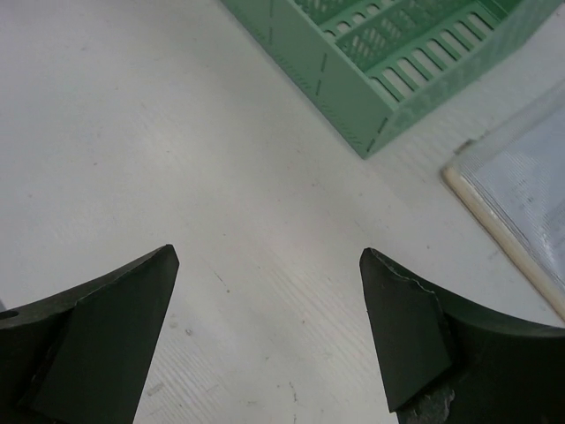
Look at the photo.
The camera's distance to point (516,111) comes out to 15.2 inches.
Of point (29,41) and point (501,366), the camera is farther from point (29,41).
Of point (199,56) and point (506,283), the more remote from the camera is point (199,56).
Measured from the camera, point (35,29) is 15.2 inches away.
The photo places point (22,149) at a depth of 13.5 inches.
